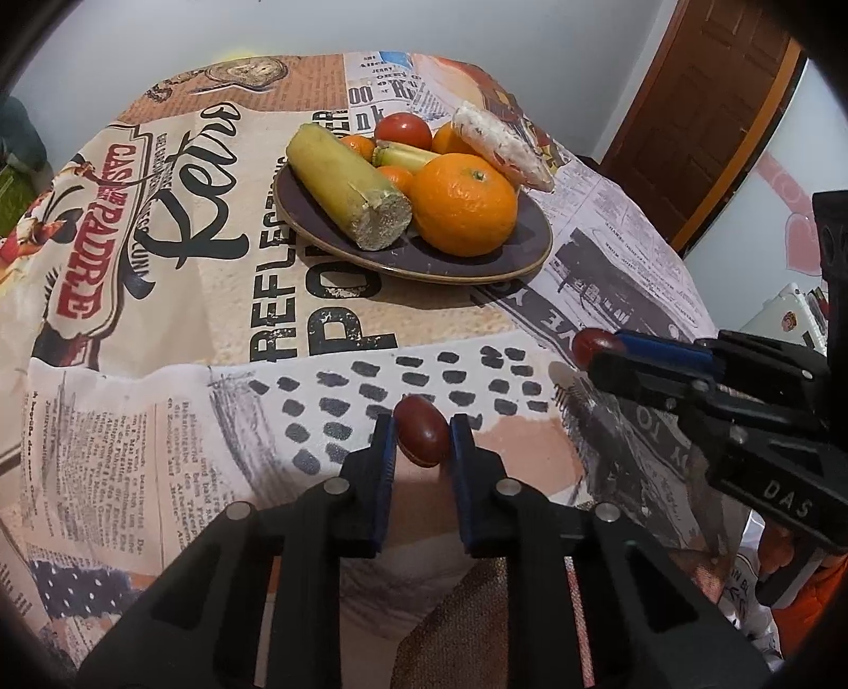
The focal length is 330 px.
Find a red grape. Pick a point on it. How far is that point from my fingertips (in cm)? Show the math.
Where the fingertips would meet: pixel (424, 426), depth ≈ 13.1 cm
Red grape: pixel (423, 431), depth ≈ 11.5 cm
Ahead = object depth − fingertip depth = 11.5 − 13.1 = -1.6 cm
Right of the fingertips ≈ -0.1 cm
Down from the fingertips ≈ -0.2 cm
Distance = √(ahead² + right² + down²) = √((-1.6)² + (-0.1)² + (-0.2)²) = 1.6 cm
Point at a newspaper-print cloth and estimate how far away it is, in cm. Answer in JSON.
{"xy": [159, 297], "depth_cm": 13.5}
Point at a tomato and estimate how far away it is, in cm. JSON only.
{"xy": [403, 131], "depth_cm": 21.4}
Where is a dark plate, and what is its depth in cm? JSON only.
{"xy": [522, 255], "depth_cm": 19.2}
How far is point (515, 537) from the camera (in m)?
0.063
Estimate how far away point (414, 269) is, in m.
0.152
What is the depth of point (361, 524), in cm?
6.8
